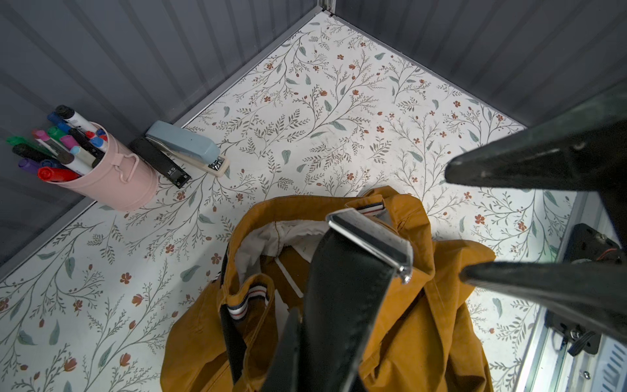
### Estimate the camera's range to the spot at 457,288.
12.0in

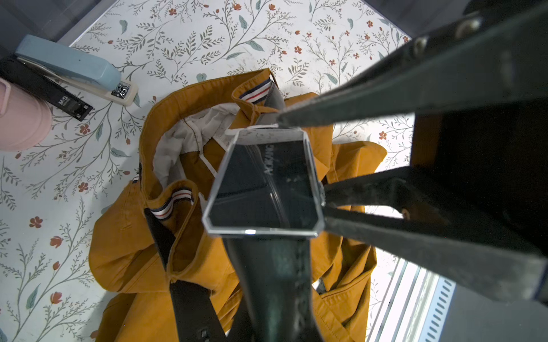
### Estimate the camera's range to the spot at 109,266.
9.6in

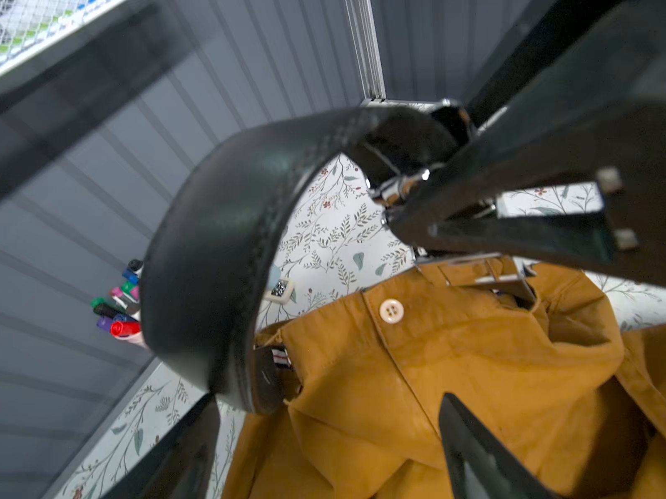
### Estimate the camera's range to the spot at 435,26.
21.7in

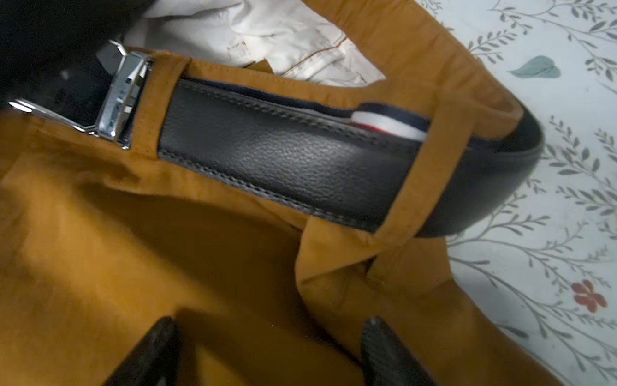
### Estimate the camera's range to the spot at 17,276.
3.9in

